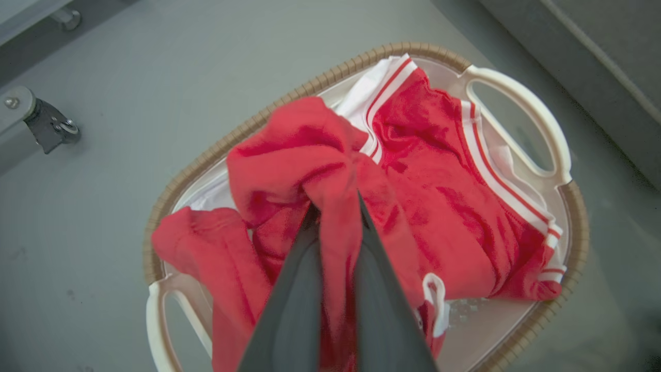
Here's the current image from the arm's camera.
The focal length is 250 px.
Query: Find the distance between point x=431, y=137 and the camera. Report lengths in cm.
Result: About 22.5 cm.
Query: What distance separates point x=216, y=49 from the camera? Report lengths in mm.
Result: About 377 mm.
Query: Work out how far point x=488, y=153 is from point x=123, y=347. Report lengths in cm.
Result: About 46.2 cm.
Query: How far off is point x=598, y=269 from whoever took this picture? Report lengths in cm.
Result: About 31.8 cm.
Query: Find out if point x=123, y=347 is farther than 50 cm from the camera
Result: No.
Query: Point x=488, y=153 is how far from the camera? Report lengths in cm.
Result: About 21.9 cm.
